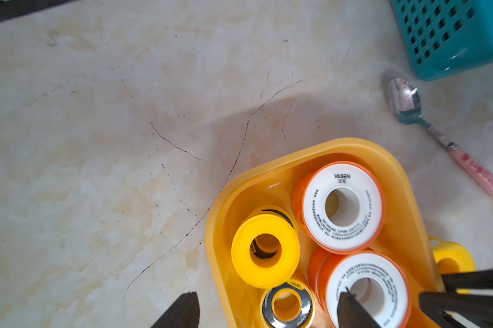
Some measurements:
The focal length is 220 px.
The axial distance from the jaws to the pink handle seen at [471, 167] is 14.5 centimeters.
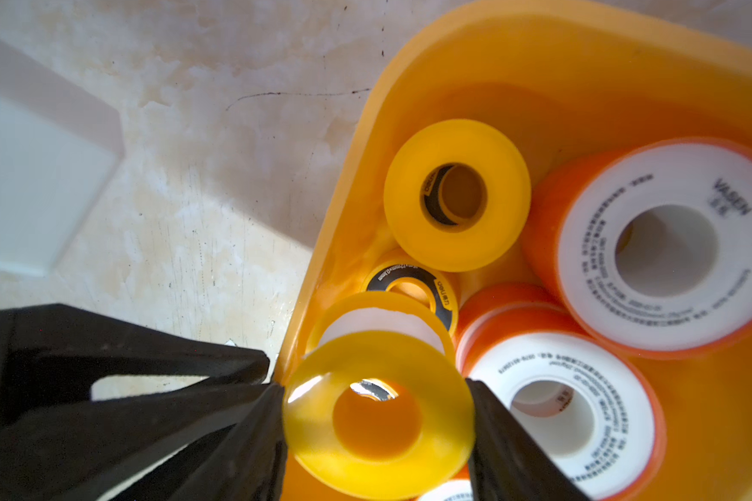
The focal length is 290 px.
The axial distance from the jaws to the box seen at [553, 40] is 5.5 centimeters.
